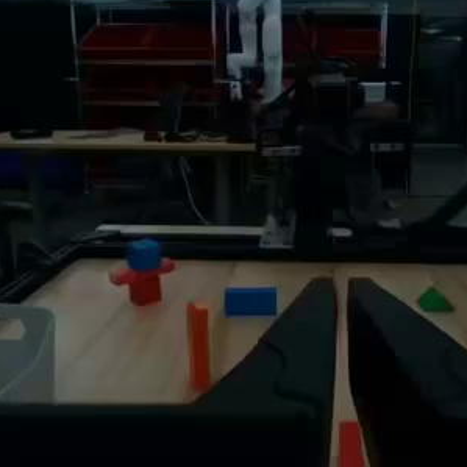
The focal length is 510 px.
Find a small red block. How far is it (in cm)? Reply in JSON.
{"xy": [352, 453], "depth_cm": 33.8}
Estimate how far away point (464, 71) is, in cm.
462.5
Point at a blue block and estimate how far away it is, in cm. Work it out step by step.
Position in the image: (249, 300)
Edges: (225, 301), (277, 301)
Size in pixels = 277 − 225 = 52 px
Actual size ≈ 6.1 cm
Depth = focal length × actual size ÷ size in pixels = 510 × 6.1 ÷ 52 = 59.8 cm
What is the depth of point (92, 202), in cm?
402.8
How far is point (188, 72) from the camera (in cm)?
374.7
